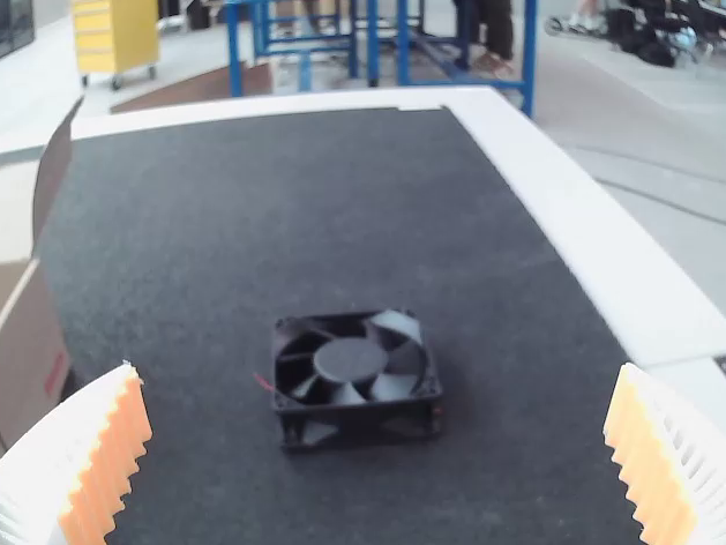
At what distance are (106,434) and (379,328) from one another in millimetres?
298

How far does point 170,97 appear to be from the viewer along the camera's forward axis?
9.626 ft

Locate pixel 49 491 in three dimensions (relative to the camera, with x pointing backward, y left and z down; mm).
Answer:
(-89, 53, 37)

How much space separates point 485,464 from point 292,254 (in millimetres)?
279

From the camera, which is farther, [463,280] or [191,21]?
[191,21]

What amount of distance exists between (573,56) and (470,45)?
5.330ft

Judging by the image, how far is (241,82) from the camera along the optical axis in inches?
118.26

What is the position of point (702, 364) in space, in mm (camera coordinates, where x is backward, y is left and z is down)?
(-421, -261, 69)

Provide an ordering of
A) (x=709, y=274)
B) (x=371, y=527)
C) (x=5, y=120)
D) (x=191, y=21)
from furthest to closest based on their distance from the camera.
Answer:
(x=191, y=21) → (x=5, y=120) → (x=709, y=274) → (x=371, y=527)

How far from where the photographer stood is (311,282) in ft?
1.669

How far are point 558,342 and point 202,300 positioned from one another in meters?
0.271

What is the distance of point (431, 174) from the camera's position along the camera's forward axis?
0.703 meters

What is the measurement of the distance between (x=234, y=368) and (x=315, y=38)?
4089 mm

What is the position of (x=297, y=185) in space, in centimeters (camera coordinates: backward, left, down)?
(-68.6, 7.1, -9.5)

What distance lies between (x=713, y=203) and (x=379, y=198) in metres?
2.391

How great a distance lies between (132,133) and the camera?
91.1cm

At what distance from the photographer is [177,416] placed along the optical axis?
37.3 cm

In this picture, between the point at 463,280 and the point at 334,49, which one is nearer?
the point at 463,280

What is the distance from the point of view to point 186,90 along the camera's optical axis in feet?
9.809

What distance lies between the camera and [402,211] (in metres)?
0.621

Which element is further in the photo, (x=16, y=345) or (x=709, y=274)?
(x=709, y=274)

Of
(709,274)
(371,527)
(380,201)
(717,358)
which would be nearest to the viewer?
(371,527)

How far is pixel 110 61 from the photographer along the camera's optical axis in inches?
158.68
